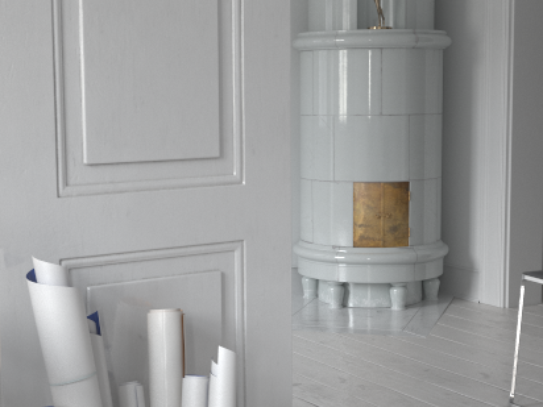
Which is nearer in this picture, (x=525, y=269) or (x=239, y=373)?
(x=239, y=373)

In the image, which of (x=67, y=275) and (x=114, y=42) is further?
(x=114, y=42)

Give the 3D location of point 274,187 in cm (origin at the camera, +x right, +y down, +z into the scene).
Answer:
(1, -3, 240)

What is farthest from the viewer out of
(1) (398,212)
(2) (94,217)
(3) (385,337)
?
(1) (398,212)

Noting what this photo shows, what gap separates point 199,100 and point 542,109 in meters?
3.77

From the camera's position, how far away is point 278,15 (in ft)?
7.78

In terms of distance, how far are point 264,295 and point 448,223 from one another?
12.4 ft

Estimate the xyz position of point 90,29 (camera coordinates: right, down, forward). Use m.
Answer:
(-0.33, -0.31, 2.11)

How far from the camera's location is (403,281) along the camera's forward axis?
563cm

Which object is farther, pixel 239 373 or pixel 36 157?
pixel 239 373

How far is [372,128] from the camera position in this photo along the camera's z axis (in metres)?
5.55

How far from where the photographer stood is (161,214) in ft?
7.31

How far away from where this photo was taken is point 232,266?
235cm

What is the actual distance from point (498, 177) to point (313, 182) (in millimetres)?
898

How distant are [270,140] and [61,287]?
0.61 meters

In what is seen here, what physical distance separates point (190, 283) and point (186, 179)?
0.67 ft

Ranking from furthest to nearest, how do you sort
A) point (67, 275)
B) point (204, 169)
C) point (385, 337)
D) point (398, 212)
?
point (398, 212) > point (385, 337) > point (204, 169) > point (67, 275)

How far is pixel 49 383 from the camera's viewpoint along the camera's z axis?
2.00 meters

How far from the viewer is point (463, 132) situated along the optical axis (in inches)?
234

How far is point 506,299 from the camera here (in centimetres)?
574

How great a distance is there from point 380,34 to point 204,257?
11.0 ft

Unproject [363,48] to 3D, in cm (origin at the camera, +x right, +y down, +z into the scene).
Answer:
(43, -73, 551)

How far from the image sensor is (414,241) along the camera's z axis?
5658 millimetres
